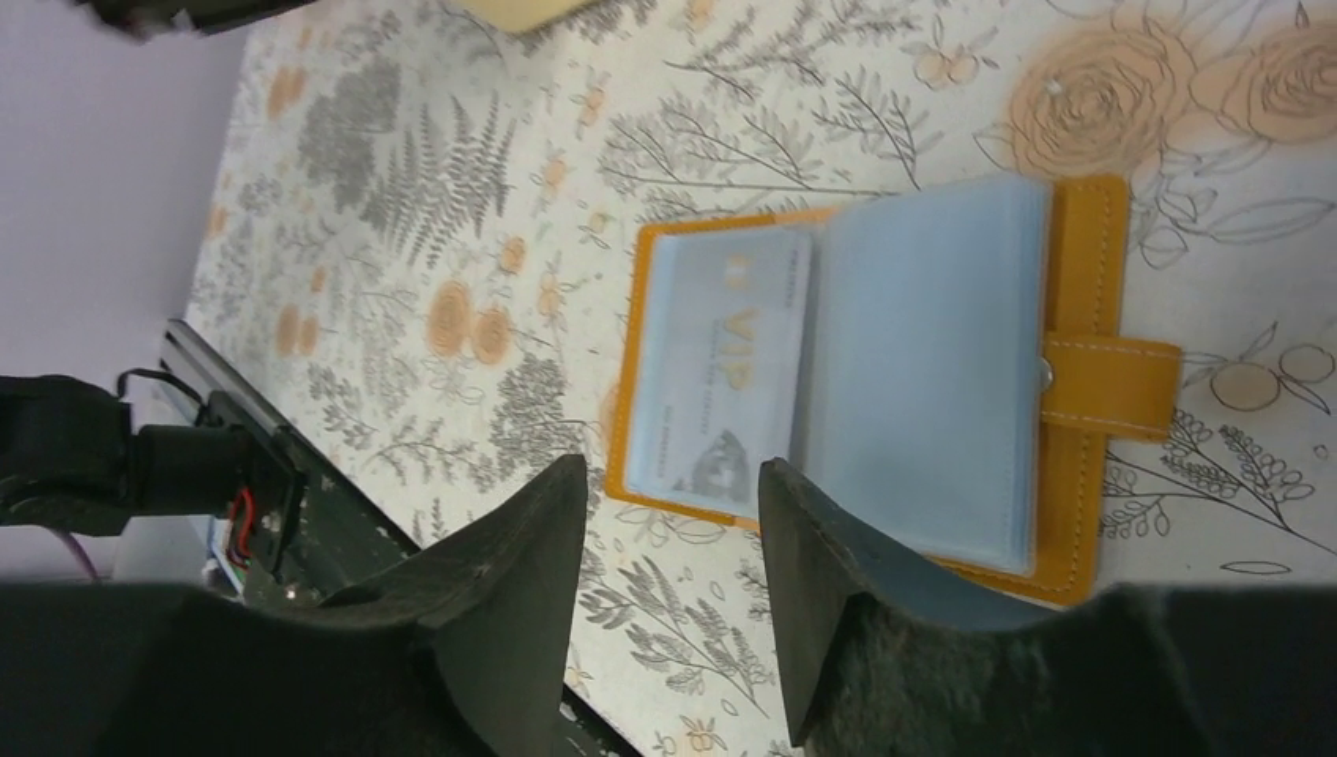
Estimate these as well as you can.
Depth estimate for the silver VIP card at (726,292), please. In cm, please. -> About 22.7 cm.
